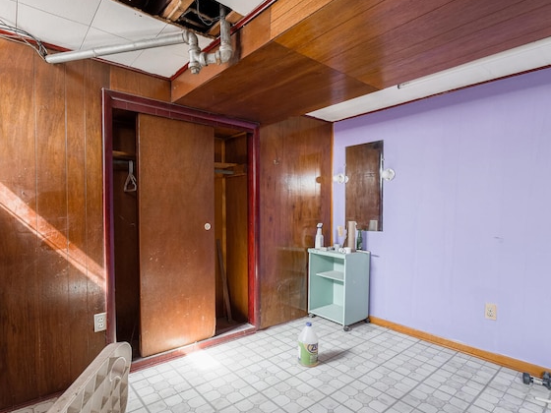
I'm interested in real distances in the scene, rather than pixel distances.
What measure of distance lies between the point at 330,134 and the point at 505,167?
1736 millimetres

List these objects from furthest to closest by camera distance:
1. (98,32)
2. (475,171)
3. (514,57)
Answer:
1. (475,171)
2. (514,57)
3. (98,32)

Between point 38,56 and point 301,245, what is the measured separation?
8.44 feet

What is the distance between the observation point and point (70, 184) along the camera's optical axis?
76.0 inches

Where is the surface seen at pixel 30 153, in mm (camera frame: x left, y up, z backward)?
(1462, 313, -1813)

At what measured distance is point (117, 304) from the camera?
2703mm

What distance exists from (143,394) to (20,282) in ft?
3.31

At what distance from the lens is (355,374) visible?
2.11 m

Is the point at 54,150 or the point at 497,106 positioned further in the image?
the point at 497,106

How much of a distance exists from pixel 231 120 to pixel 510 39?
77.1 inches

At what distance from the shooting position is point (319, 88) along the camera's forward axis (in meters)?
2.03

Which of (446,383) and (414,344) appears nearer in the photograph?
(446,383)

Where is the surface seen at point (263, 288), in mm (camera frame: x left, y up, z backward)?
(121, -804, -2920)

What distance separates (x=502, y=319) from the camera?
226 centimetres

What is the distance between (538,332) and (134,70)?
11.2ft

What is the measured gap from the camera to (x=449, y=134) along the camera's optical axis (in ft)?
8.51

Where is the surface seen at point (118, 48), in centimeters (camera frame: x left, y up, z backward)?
(87, 87, -170)

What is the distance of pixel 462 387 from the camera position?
1.96 metres

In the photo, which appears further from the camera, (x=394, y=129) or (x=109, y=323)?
(x=394, y=129)

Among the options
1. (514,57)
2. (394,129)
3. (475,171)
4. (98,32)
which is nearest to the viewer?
(98,32)

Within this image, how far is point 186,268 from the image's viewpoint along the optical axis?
96.3 inches

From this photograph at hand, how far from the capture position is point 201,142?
99.7 inches

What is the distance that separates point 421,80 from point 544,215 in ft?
4.30
